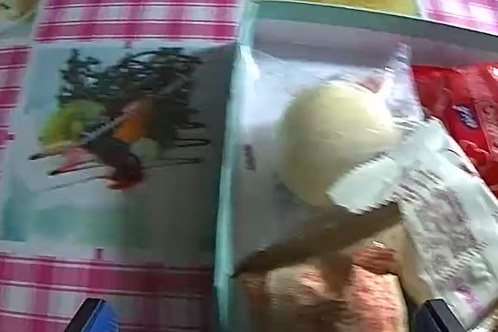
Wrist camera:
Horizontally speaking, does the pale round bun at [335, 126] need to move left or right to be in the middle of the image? left
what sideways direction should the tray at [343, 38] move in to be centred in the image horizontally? left
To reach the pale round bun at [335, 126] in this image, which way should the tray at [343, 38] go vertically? down
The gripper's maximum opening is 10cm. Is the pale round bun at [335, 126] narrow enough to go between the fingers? yes
